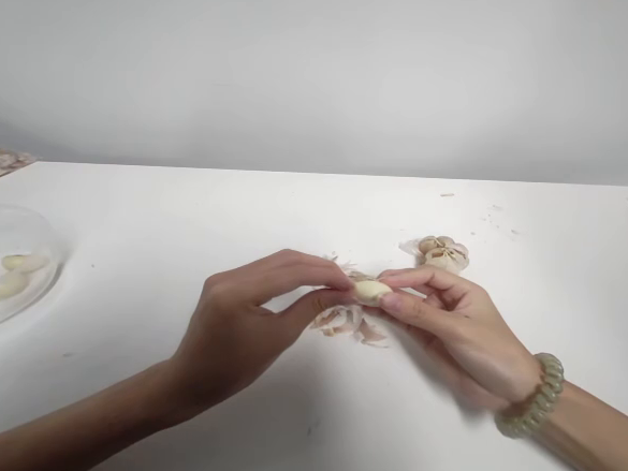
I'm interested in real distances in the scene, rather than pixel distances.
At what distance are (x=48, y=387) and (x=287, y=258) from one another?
19.9 cm

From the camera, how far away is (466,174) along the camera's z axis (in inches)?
22.66

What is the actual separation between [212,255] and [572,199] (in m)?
0.478

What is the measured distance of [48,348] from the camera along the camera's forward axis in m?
0.301

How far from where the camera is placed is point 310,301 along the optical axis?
0.225 m

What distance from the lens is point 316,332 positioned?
302mm

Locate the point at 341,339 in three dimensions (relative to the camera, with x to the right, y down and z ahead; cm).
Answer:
(2.4, 10.6, 29.5)

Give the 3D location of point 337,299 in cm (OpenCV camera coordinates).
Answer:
(1.6, 5.1, 22.7)

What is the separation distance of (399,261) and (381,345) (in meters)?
0.103

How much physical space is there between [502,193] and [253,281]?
39.2 cm

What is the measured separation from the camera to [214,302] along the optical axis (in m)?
0.197

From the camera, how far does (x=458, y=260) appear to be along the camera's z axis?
1.031 feet

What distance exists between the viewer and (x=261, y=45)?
511 millimetres

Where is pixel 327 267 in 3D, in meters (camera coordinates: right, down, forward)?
(0.009, 0.025, 0.221)

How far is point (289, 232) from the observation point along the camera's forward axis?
38.3 cm

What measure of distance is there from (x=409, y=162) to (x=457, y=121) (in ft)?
0.423

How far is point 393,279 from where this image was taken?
236 millimetres

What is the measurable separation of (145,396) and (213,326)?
0.053 m
